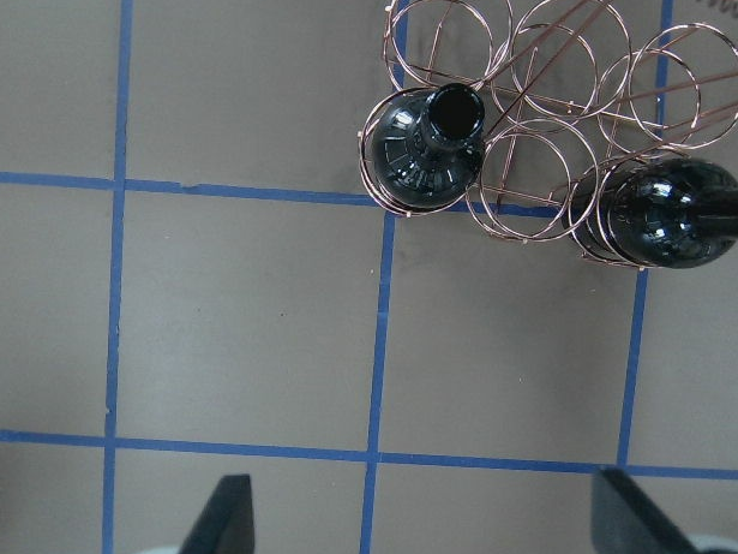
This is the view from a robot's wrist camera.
**What's the camera depth reading for point 70,283? Roughly is fine.**
511mm

**please estimate depth for point 603,488
Roughly is fine.**
136mm

**i need the depth for point 546,135
Roughly is fine.**
501mm

**Work out how far point 421,358 is from the camera's viewpoint. Roughly is fine.**
518mm

**Looking at this photo, what's the depth of point 455,49? Roughly is fine.**
493mm

